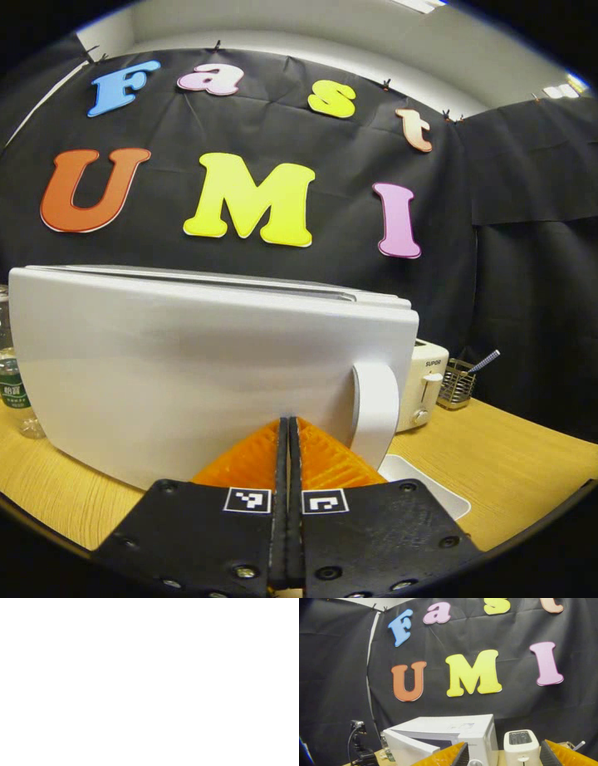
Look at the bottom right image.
point x=467, y=665 / the toaster at x=521, y=754 distance: 26.7 in
farther item, point x=529, y=600 vs the toaster at x=521, y=754: point x=529, y=600
depth at point x=530, y=712: 28.4 in
measured depth of the microwave at x=483, y=747: 15.3 in
